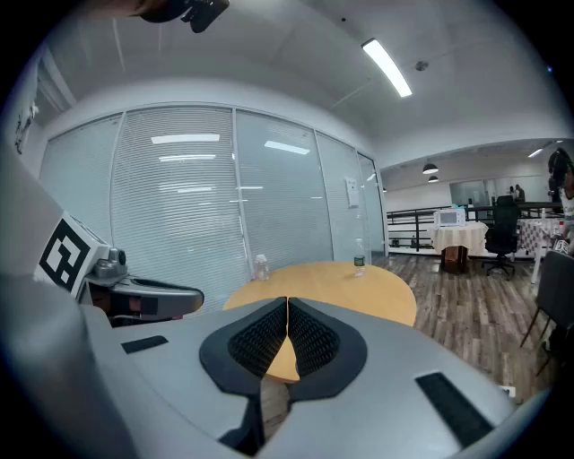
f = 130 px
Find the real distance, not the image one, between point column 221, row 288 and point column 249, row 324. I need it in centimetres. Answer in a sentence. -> The segment joining point column 221, row 288 and point column 249, row 324 has a length of 114.4 cm.
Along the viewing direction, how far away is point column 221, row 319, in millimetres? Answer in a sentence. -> Point column 221, row 319 lies at roughly 67 mm from the camera.
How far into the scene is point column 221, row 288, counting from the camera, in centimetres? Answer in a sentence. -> The estimated depth of point column 221, row 288 from the camera is 99.2 cm.
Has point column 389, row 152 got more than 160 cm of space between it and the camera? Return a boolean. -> True
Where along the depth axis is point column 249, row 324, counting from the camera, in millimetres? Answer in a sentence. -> From where the picture was taken, point column 249, row 324 is about 67 mm away.
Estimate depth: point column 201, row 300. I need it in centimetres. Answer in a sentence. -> Relative to the camera, point column 201, row 300 sits at a depth of 14.4 cm.
